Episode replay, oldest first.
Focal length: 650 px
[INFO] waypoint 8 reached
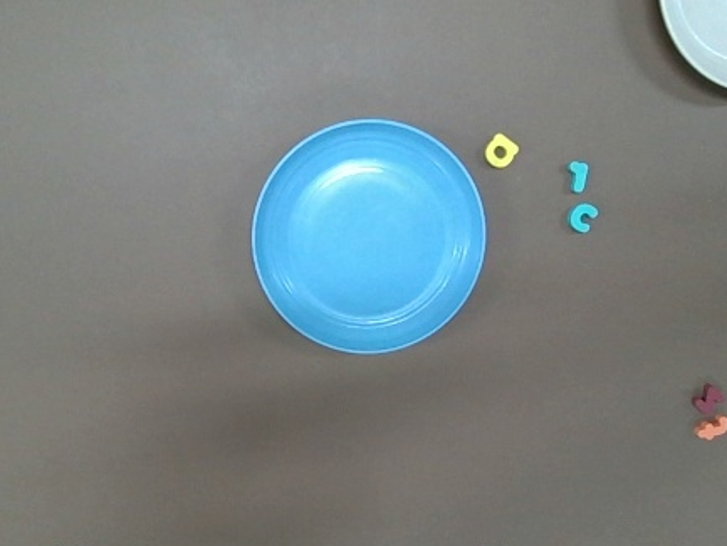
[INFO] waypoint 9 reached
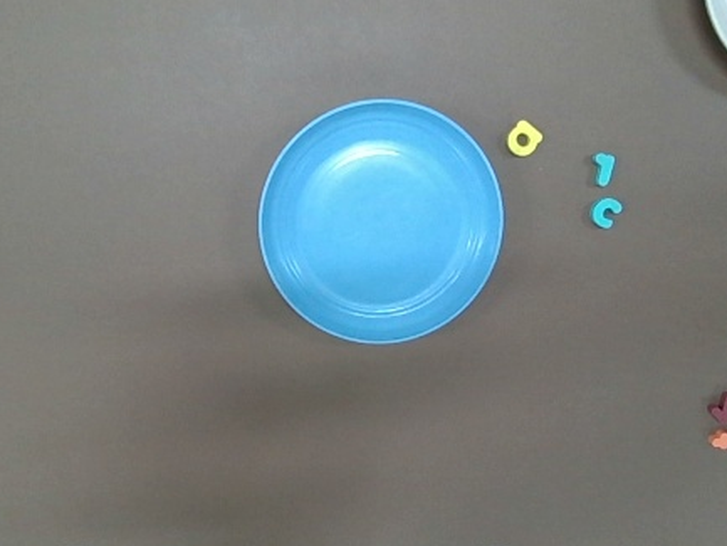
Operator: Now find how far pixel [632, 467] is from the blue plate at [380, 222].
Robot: 33.8 centimetres
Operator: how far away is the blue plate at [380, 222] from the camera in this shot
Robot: 54.9 centimetres
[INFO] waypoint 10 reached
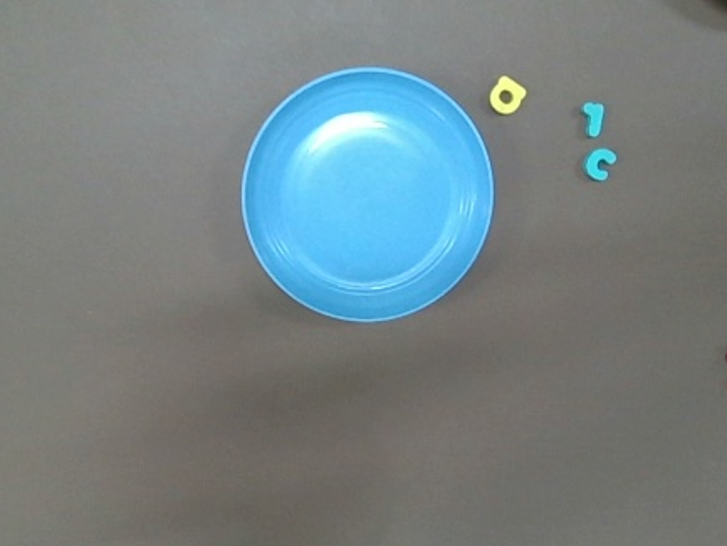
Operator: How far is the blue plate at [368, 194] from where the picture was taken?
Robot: 53.4 centimetres
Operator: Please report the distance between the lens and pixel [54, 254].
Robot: 53.0 centimetres
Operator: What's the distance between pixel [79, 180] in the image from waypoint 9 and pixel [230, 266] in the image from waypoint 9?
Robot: 14.2 centimetres
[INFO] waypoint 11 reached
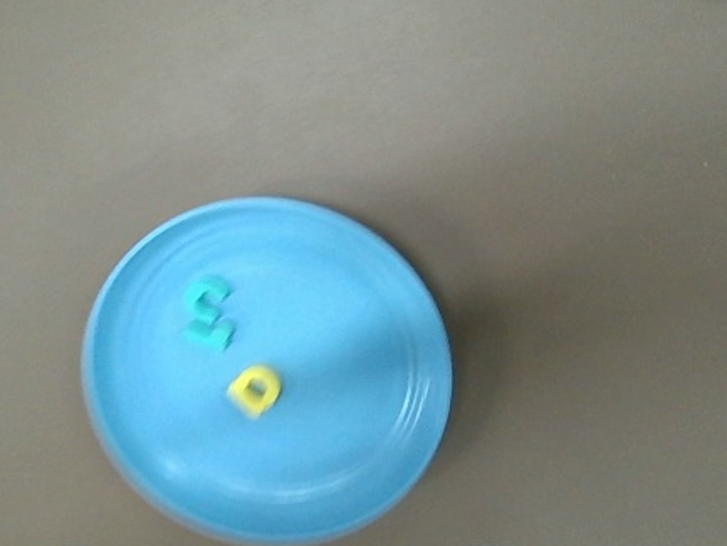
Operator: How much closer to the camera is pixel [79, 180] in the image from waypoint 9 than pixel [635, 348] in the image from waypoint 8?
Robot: 9.1 centimetres
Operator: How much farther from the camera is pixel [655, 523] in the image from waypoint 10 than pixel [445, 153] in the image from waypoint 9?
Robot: 8.6 centimetres
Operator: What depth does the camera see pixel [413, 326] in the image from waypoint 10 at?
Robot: 56.6 centimetres
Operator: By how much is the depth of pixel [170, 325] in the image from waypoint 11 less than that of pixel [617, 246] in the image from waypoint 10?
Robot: 20.9 centimetres
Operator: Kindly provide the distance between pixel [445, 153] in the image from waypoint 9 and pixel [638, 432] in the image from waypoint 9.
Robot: 31.9 centimetres
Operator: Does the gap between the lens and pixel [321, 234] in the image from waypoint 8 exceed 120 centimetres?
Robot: no
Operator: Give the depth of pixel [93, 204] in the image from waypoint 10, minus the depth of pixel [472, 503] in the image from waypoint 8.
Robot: -10.4 centimetres
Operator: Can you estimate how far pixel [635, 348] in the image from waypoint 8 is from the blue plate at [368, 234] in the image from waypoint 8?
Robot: 27.7 centimetres
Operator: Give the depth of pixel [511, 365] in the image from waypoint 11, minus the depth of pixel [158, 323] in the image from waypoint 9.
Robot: -19.2 centimetres
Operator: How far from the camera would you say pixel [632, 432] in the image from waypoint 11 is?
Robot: 37.4 centimetres
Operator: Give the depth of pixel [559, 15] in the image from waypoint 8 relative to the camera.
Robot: 56.5 centimetres
